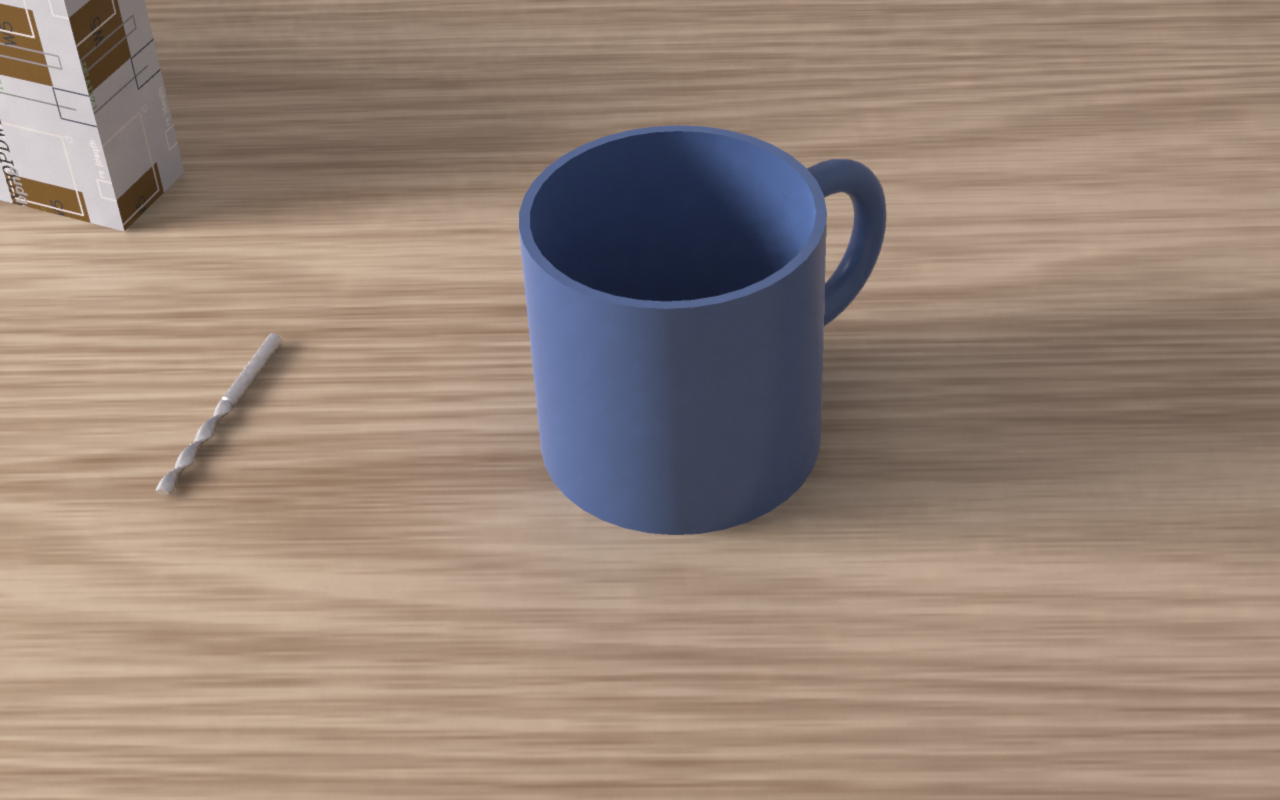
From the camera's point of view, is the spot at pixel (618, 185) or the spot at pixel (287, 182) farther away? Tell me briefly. The spot at pixel (287, 182) lies farther out.
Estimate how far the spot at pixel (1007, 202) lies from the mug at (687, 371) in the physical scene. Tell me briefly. My estimate is 0.200 metres.
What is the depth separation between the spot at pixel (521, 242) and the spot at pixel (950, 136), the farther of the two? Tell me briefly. 0.170 metres farther.
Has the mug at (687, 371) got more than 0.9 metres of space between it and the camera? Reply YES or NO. NO
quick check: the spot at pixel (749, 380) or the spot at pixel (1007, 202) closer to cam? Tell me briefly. Closer: the spot at pixel (749, 380)
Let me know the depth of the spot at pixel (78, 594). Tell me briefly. 0.567 metres or so.
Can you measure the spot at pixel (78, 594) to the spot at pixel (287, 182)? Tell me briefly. I get 0.200 metres.
